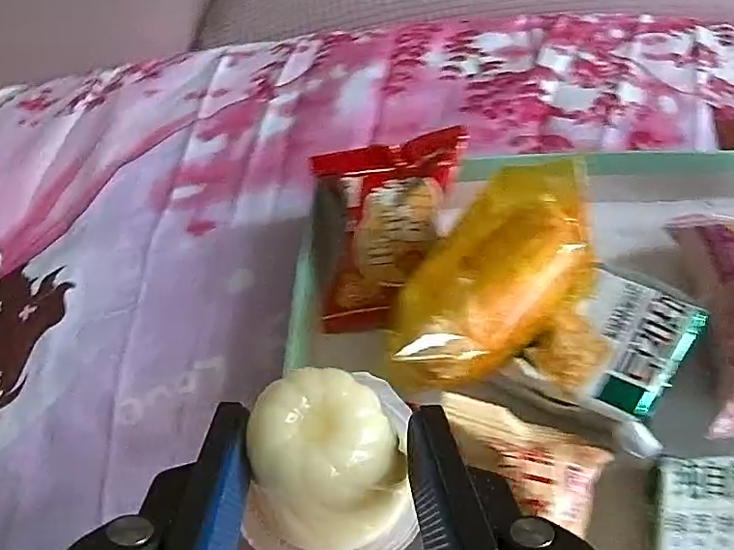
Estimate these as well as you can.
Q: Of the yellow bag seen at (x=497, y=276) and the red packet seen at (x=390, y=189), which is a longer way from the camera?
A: The red packet.
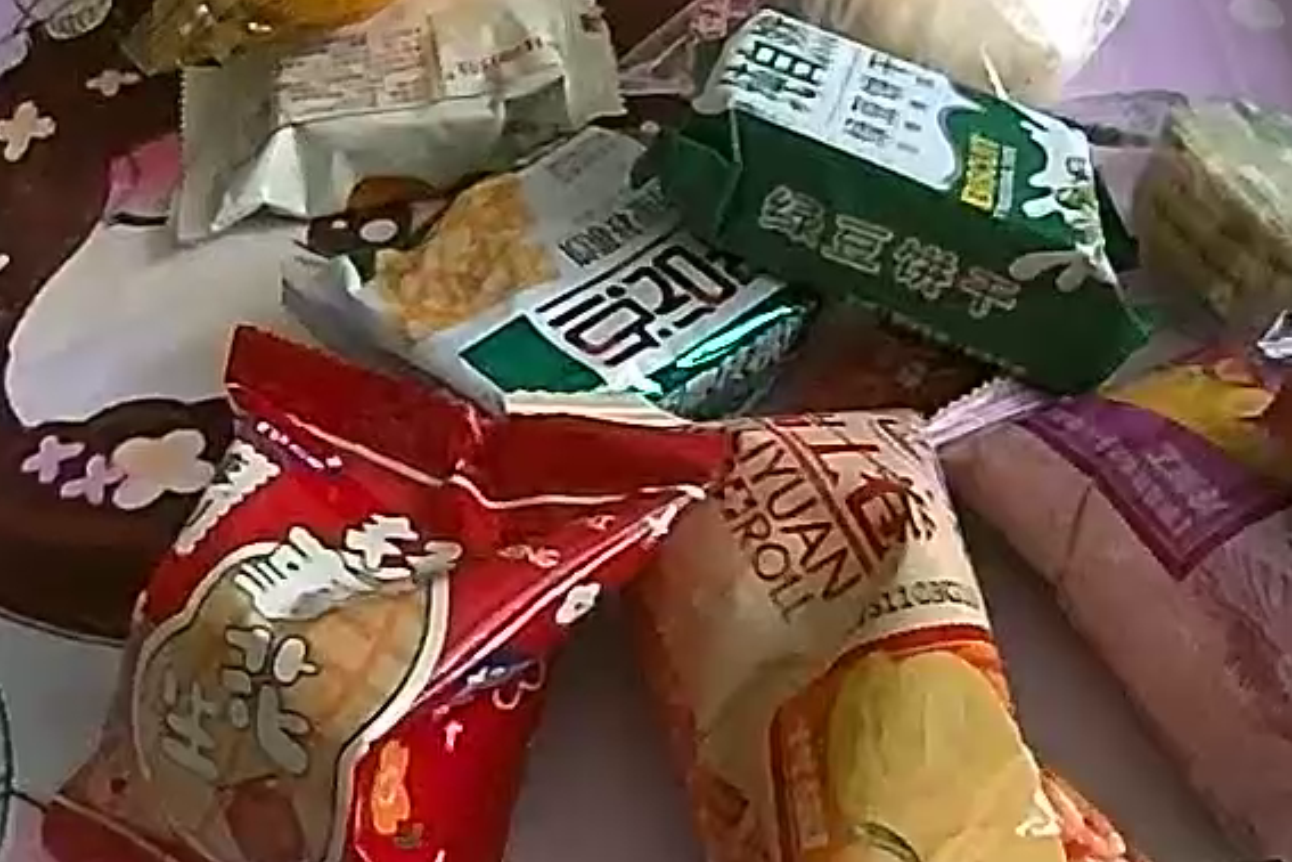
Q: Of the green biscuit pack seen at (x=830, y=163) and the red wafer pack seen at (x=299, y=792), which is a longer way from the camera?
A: The green biscuit pack.
